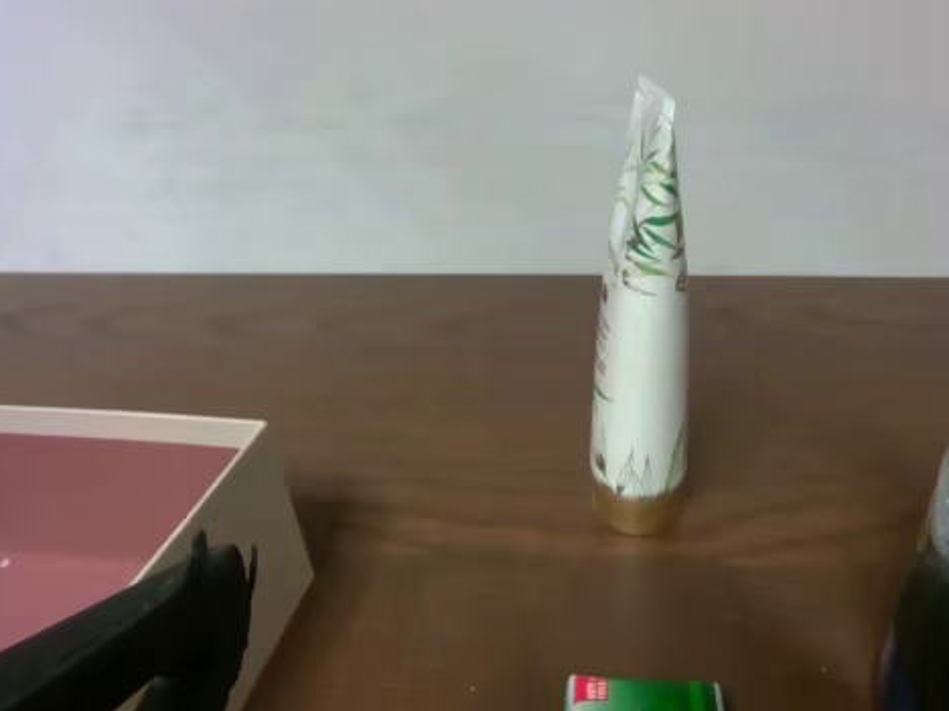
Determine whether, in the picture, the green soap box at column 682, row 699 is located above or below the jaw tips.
below
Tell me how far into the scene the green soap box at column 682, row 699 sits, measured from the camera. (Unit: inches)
9.0 inches
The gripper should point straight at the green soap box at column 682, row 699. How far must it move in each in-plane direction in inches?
right 1.5 inches, down 5.2 inches
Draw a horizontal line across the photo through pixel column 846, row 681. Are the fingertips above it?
yes
